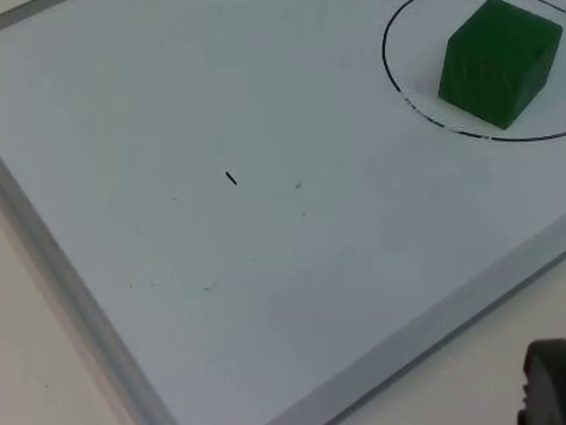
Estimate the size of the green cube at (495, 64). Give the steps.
True size ≈ 6.8 cm
Edge pixels: (474, 115), (520, 8)
Size in pixels = sqrt((520 - 474)^2 + (115 - 8)^2) = 116 px
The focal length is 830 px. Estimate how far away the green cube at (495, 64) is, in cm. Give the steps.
Depth = focal length * true size / size in pixels = 830 * 6.8 / 116 = 48.7 cm
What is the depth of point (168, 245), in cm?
47.4
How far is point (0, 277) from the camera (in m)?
0.470
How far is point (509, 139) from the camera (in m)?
0.508
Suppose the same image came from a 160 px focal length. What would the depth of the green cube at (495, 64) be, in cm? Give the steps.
Depth = focal length * true size / size in pixels = 160 * 6.8 / 116 = 9.4 cm
